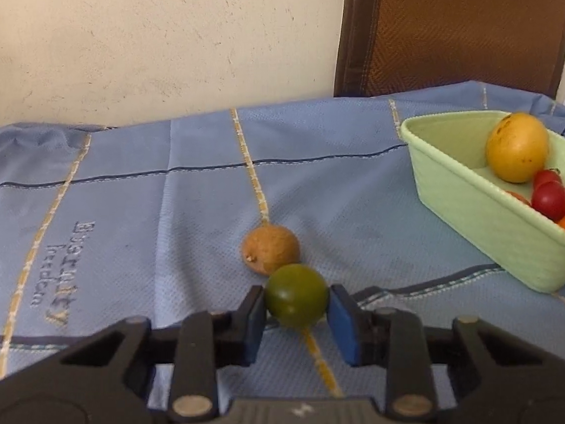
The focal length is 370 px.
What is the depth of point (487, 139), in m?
0.31
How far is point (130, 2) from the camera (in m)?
0.28
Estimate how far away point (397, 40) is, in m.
0.36
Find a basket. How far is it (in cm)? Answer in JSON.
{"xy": [493, 214], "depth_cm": 19.2}
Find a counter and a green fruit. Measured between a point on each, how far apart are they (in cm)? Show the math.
Counter: at (118, 214), depth ≈ 22.9 cm
Green fruit: at (295, 295), depth ≈ 14.1 cm
Offset across the image ≈ 12.5 cm
Depth offset = 22.9 - 14.1 = 8.8 cm
Distance = √(offset across the image² + depth offset²) = √(12.5² + 8.8²) = 15.3 cm
